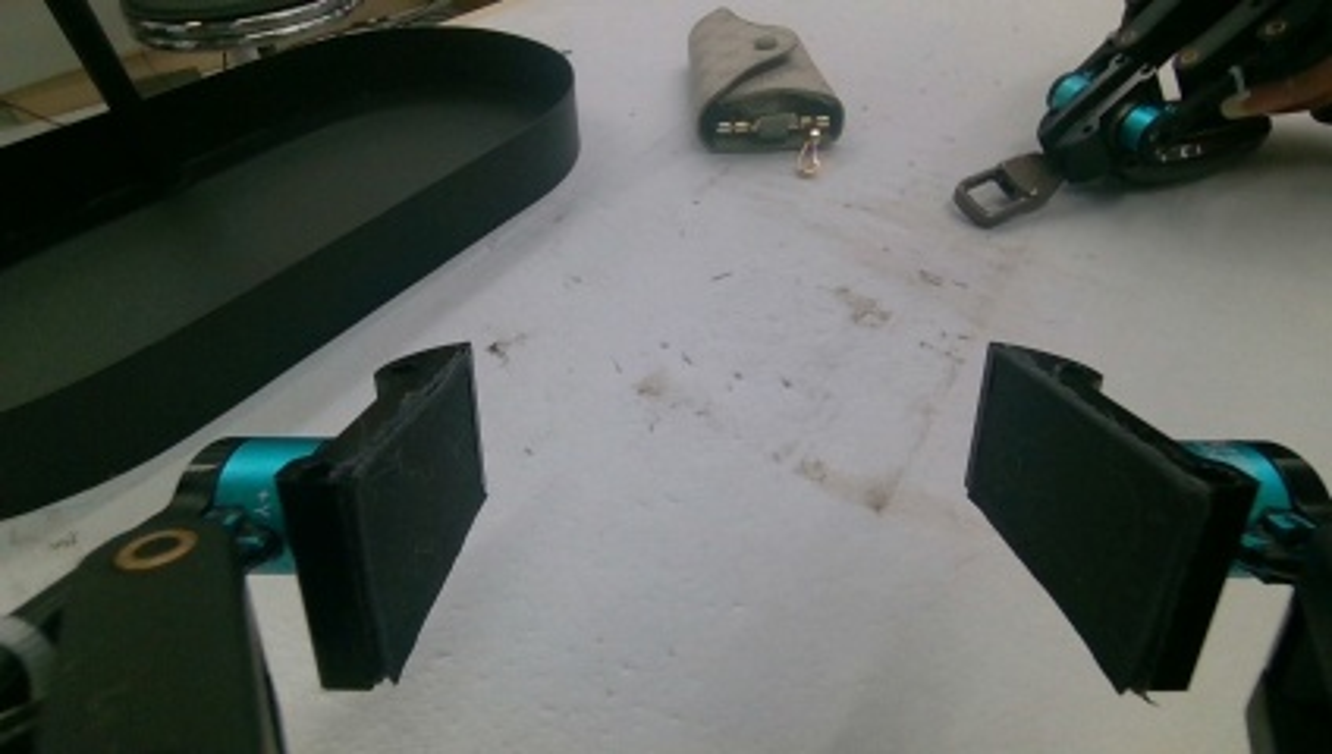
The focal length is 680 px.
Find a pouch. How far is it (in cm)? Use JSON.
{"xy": [764, 83], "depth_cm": 28.4}
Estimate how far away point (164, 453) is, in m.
0.181
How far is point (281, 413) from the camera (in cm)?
18.7
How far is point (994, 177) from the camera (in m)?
0.266
